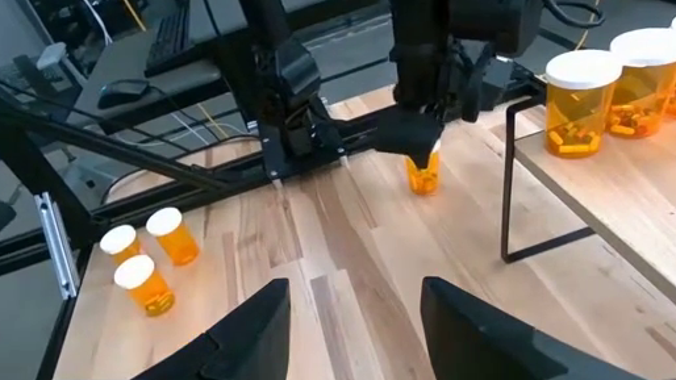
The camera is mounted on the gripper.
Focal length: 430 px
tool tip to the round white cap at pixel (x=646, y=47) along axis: 213 mm.
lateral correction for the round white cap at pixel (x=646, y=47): Right.
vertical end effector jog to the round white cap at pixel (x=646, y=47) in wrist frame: 65 mm up.
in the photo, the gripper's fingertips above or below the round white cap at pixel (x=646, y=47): Below.
